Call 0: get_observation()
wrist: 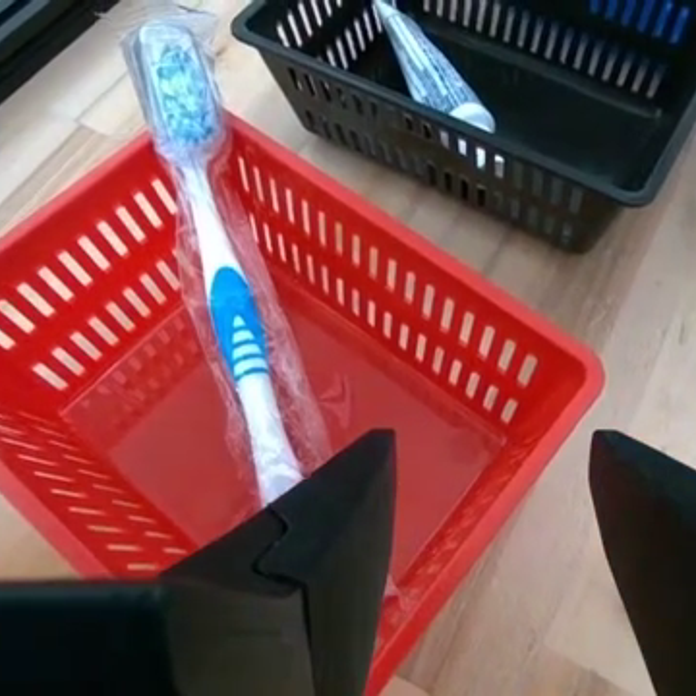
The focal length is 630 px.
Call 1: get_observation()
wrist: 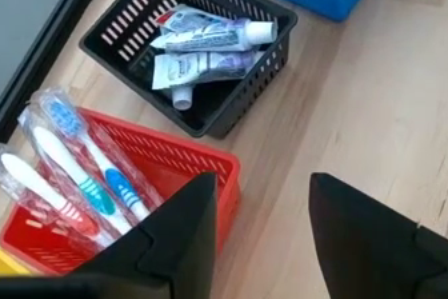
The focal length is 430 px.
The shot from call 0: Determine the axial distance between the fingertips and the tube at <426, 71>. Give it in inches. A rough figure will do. approximately 7 inches
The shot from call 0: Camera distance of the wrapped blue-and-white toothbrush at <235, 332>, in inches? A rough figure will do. approximately 7 inches
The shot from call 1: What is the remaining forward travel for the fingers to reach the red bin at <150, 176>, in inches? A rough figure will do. approximately 8 inches
